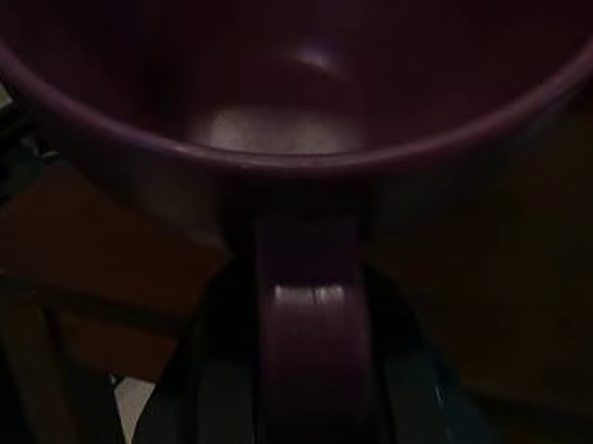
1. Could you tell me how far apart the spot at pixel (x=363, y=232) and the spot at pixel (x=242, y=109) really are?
7.5 centimetres
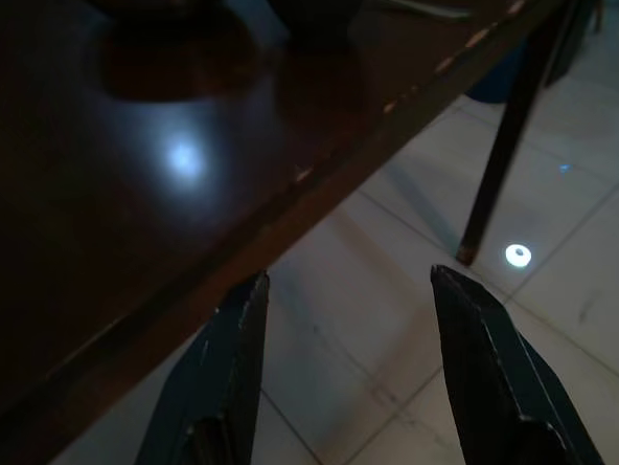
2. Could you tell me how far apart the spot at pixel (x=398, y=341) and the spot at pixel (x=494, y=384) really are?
83.9 centimetres
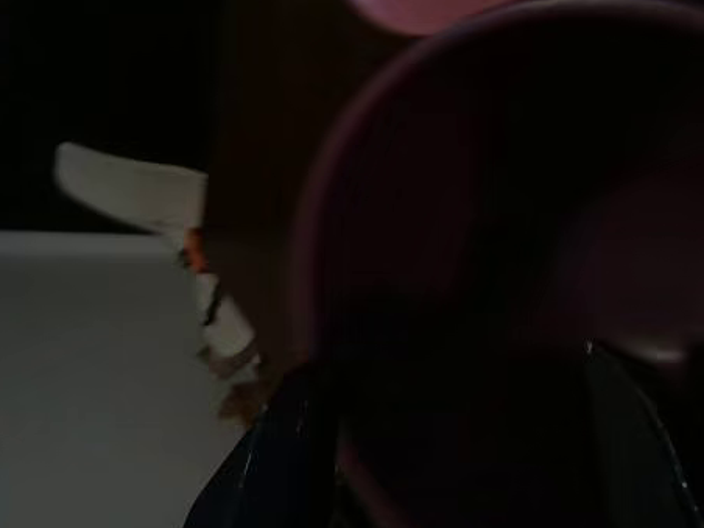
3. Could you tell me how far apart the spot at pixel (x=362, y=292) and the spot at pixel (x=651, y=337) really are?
5.8 centimetres
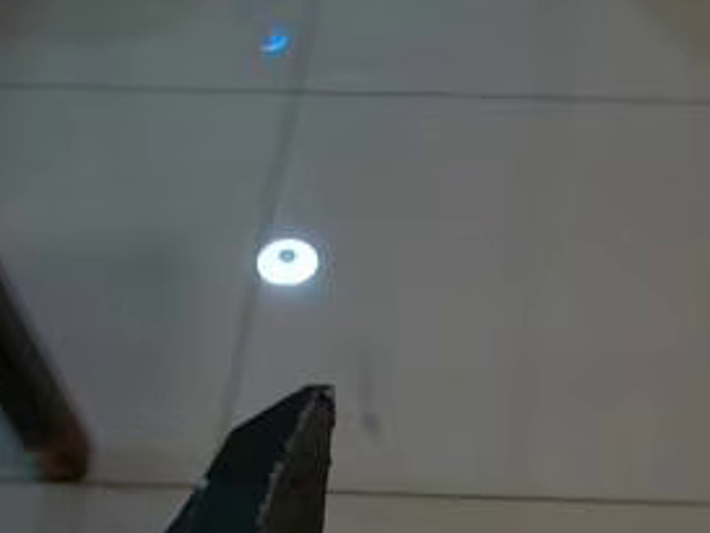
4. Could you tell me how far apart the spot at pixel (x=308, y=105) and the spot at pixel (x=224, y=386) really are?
36.6 centimetres
